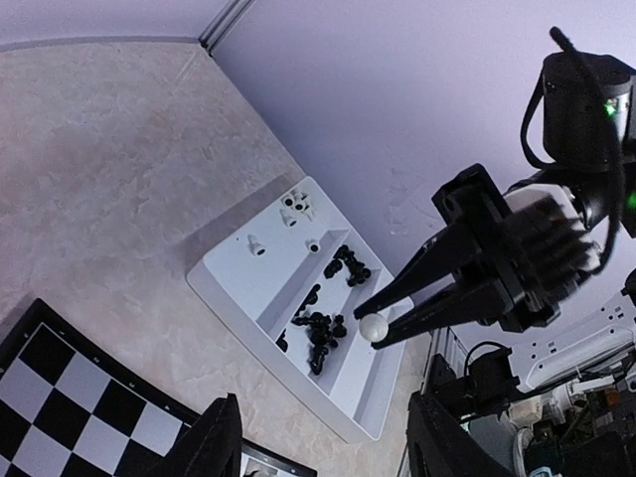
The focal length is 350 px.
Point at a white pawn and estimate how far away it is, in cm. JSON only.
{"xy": [374, 325], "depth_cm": 18.7}
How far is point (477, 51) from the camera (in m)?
0.471
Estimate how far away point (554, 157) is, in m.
0.186
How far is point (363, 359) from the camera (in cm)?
44.2
